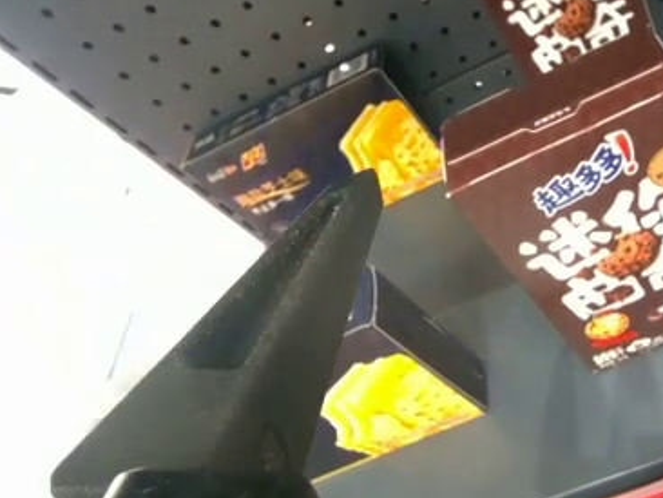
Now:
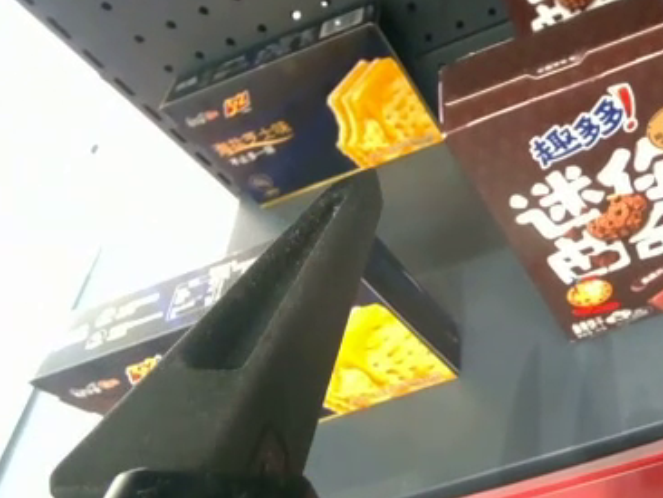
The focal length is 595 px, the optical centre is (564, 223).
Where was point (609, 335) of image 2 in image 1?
[631, 363]
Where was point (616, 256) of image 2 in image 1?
[630, 290]
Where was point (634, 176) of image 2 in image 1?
[640, 215]
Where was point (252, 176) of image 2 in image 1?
[274, 223]
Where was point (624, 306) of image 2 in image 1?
[643, 335]
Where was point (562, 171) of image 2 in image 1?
[568, 216]
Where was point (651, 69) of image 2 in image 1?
[646, 114]
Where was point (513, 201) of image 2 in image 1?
[523, 249]
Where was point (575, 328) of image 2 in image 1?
[596, 359]
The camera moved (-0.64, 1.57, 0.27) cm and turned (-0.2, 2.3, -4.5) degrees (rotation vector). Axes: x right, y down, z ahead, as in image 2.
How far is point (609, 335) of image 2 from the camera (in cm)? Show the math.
Match in image 1: (631, 363)
Lens distortion: small
Without the rotation = (631, 363) rotated by (0.2, -2.3, 4.5) degrees = (596, 364)
Parallax in y = 364 - 335 = 29 px
Pixels from centre = 364 - 223 = 141 px
Depth = (focal length · move down - pixels from centre · move ahead) / parallax = (595 · 1.57 - 141 · 0.27) / 29 = (934.15 - 38.07) / 29 = 896.08 / 29 = 30.9 cm
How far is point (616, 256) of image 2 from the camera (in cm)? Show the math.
Match in image 1: (630, 290)
Lens distortion: small
Without the rotation = (630, 290) rotated by (0.2, -2.3, 4.5) degrees = (601, 292)
Parallax in y = 292 - 256 = 36 px
Pixels from centre = 292 - 223 = 69 px
Depth = (focal length · move down - pixels from centre · move ahead) / parallax = (595 · 1.57 - 69 · 0.27) / 36 = (934.15 - 18.63) / 36 = 915.52 / 36 = 25.4 cm
